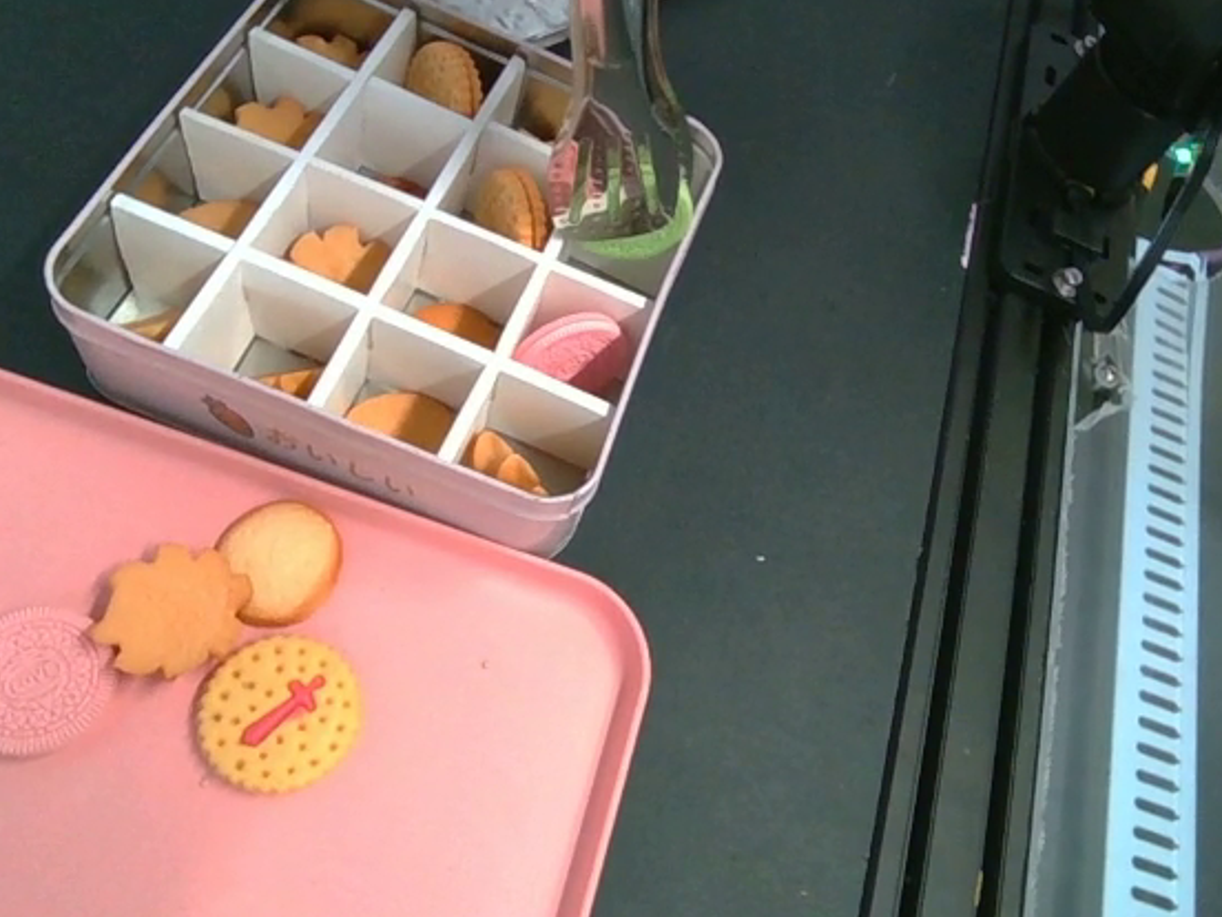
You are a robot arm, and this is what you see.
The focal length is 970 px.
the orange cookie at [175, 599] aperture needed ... 4.0cm
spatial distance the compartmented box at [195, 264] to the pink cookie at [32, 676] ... 13.7cm
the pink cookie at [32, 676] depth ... 28.2cm
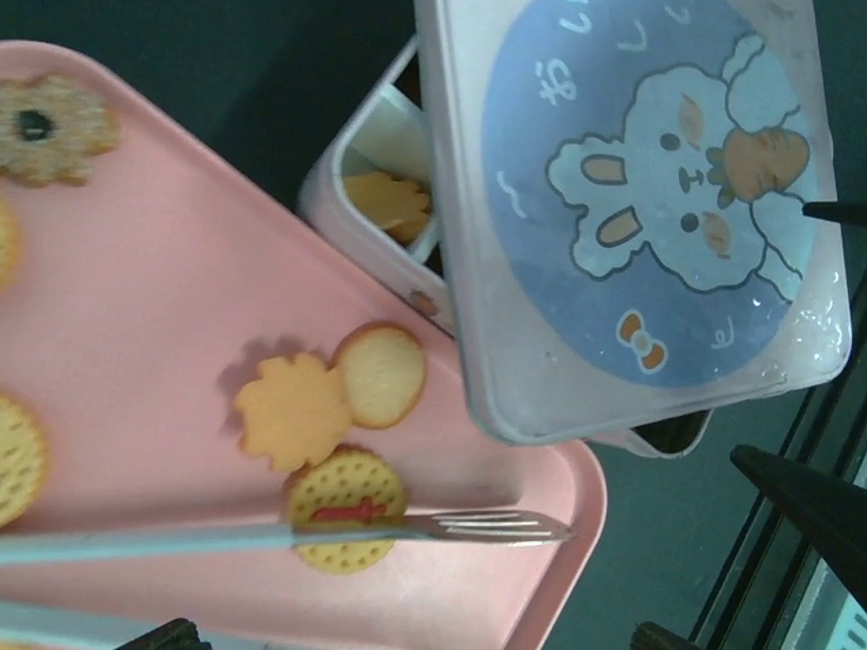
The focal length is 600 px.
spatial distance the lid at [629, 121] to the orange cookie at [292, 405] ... 16.4cm
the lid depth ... 22.1cm
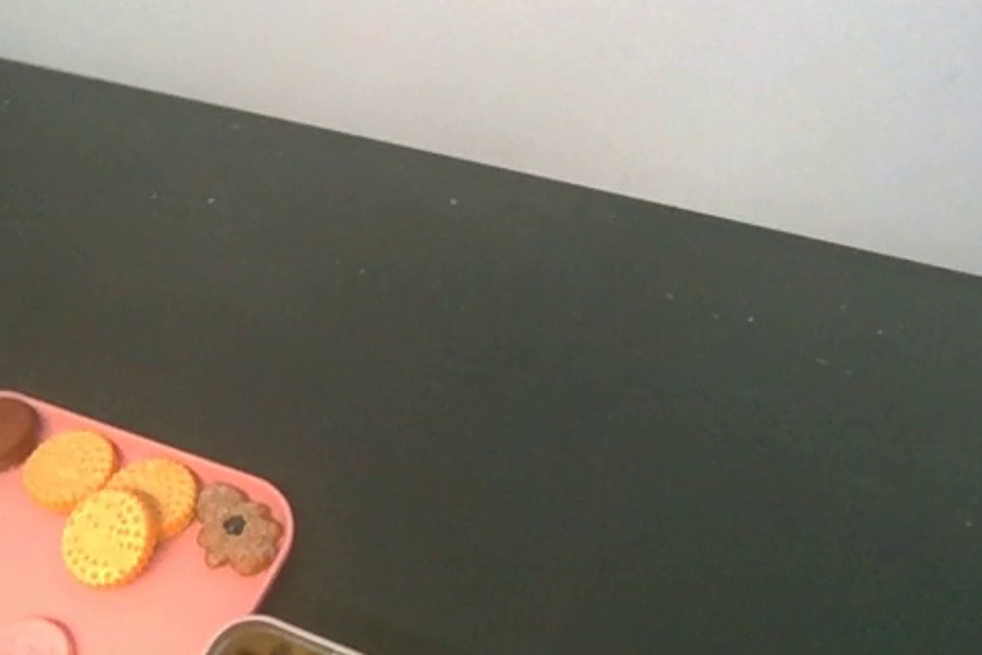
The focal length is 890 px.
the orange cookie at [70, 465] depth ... 45.6cm
